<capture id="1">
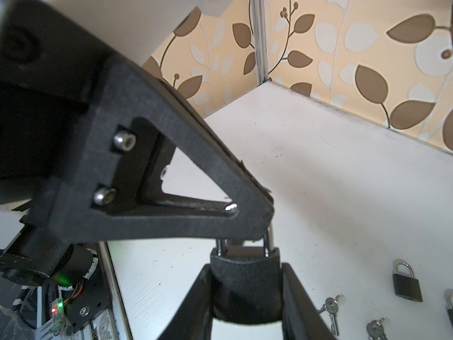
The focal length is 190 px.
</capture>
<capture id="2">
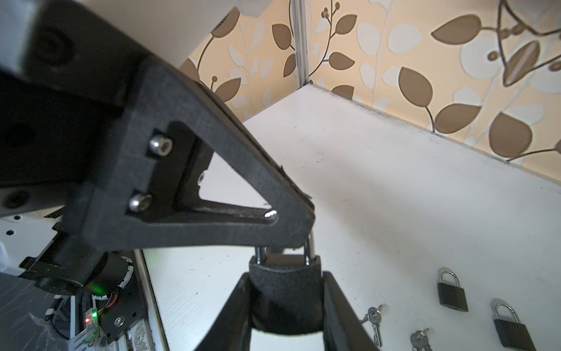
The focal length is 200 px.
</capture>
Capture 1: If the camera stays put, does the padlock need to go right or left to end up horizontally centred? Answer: left
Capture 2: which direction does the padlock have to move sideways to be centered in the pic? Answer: left
